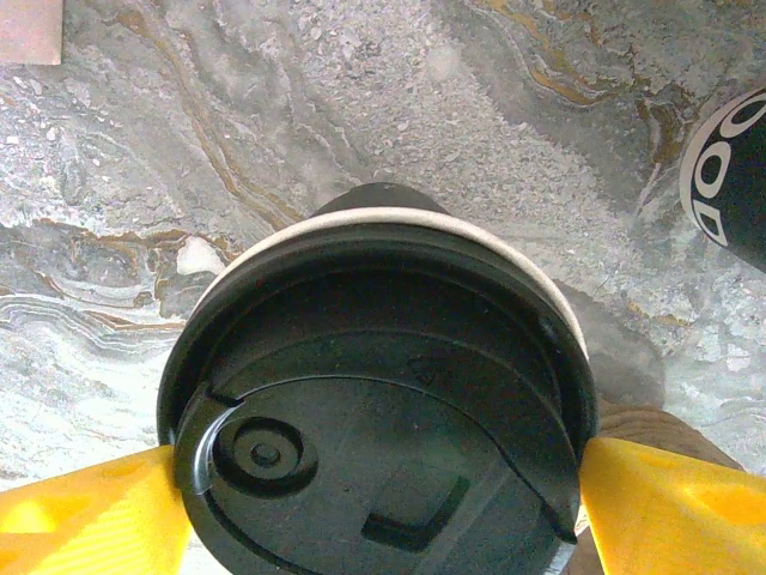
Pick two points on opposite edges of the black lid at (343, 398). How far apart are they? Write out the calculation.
Physical size ≈ 8.4 cm
Endpoints: (160, 398), (593, 398)
Size in the image = 593 − 160 = 433 px
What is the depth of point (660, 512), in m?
0.069
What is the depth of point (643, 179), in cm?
19.2
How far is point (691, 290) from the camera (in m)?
0.211
